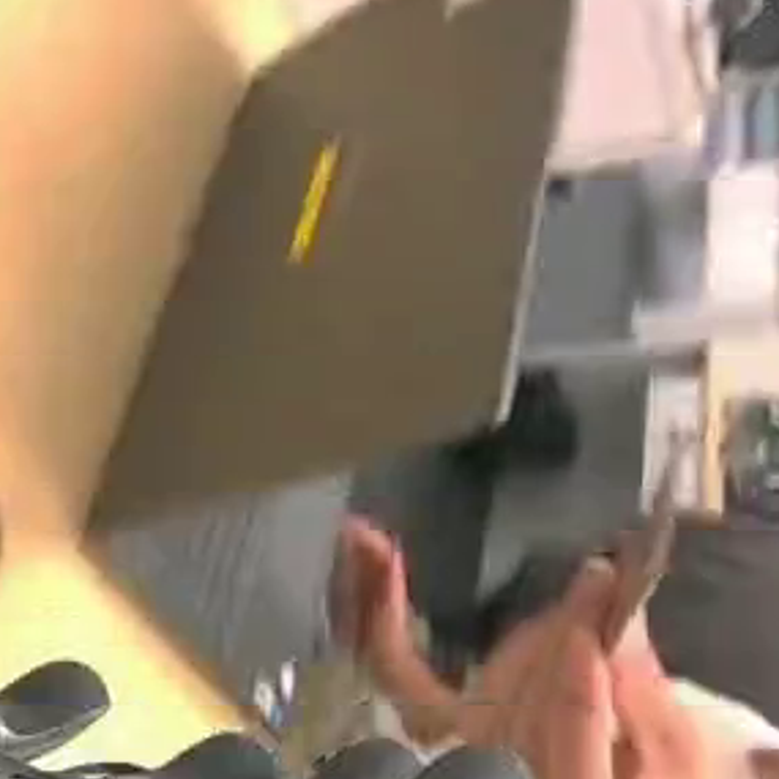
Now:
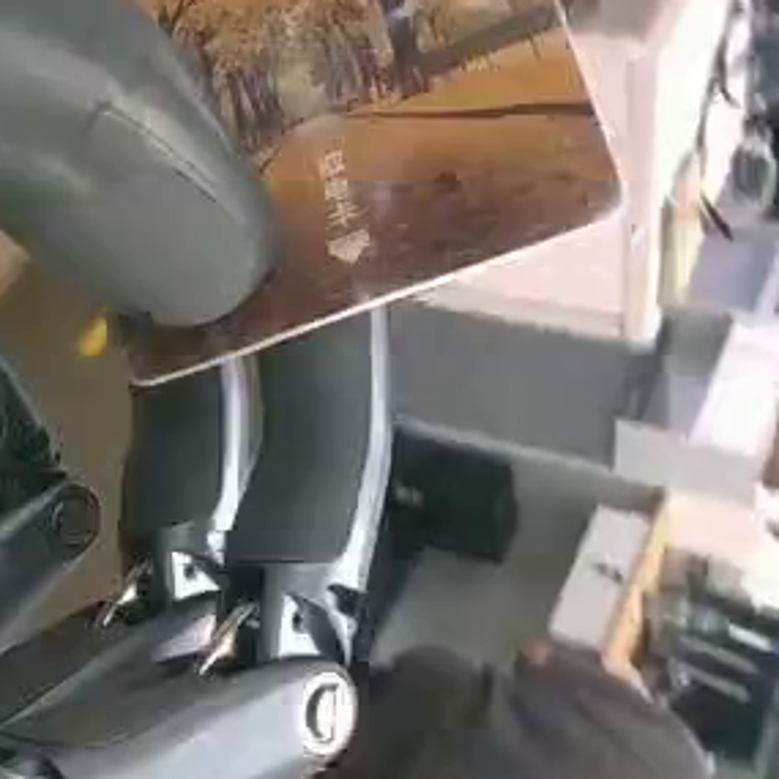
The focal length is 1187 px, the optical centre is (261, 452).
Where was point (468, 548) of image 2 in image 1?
[537, 462]
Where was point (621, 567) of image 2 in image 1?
[690, 426]
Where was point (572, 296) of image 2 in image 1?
[624, 129]
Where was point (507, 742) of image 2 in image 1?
[648, 605]
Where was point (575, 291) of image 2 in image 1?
[626, 123]
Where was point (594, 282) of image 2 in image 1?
[641, 110]
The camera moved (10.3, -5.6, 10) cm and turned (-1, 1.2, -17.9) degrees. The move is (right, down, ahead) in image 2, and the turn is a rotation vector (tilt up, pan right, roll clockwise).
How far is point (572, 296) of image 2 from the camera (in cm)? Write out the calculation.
Same point in image 1: (624, 129)
Lens distortion: small
Without the rotation = (624, 129) rotated by (1, -1.2, 17.9) degrees = (683, 233)
Shift in x = 683 - 572 = 111 px
Pixels from centre = 683 - 261 = 422 px
Depth = (focal length * move right - pixels from centre * move ahead) / shift = (1187 * 10.3 - 422 * 10) / 111 = (12226.1 - 4220) / 111 = 8006.1 / 111 = 72.1 cm
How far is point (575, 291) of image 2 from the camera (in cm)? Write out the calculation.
Same point in image 1: (626, 123)
Lens distortion: small
Without the rotation = (626, 123) rotated by (1, -1.2, 17.9) degrees = (687, 228)
Shift in x = 687 - 575 = 112 px
Pixels from centre = 687 - 261 = 426 px
Depth = (focal length * move right - pixels from centre * move ahead) / shift = (1187 * 10.3 - 426 * 10) / 112 = (12226.1 - 4260) / 112 = 7966.1 / 112 = 71.1 cm
